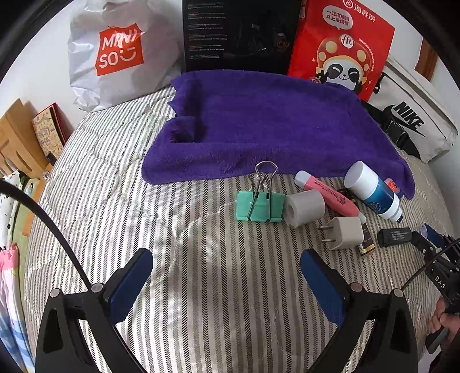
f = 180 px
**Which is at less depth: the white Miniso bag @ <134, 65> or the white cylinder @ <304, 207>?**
white cylinder

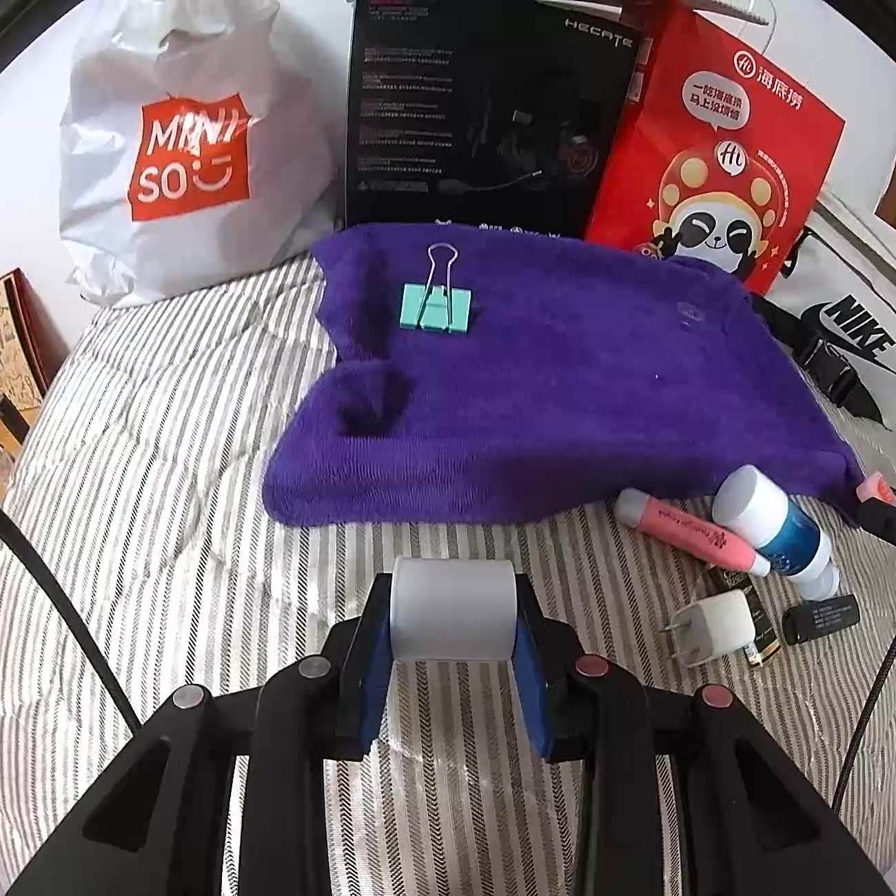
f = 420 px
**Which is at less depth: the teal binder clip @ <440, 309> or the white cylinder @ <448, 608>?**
white cylinder

